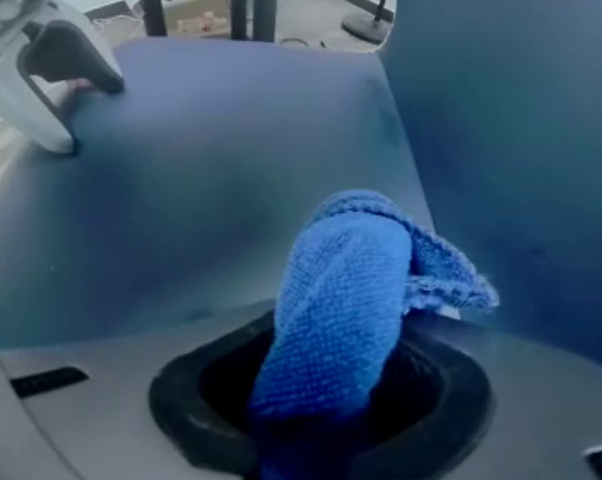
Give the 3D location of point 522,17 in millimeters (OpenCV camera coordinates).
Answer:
(113, -105, 68)

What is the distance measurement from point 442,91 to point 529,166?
0.10 meters

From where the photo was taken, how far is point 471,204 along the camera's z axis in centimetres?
13.7

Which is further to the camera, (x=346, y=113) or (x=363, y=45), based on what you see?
(x=363, y=45)

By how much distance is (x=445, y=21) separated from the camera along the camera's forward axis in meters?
0.13

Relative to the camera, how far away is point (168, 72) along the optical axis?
0.732 ft

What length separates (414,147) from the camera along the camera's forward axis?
20.0 centimetres

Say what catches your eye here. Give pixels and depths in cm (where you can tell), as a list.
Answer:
- cloth (348, 298)
- seat (204, 178): 18.2 cm

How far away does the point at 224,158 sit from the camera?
190 millimetres

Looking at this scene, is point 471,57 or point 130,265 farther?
point 130,265

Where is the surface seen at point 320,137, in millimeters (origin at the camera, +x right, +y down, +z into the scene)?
(16, -86, 205)

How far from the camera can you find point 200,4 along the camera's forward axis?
0.94m

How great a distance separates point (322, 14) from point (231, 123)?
162.5 centimetres

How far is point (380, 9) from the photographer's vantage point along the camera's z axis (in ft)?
3.34

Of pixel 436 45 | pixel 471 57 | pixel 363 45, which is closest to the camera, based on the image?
pixel 471 57

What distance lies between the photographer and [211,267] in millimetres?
161

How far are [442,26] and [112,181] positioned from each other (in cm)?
28.4

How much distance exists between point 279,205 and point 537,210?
0.15 meters
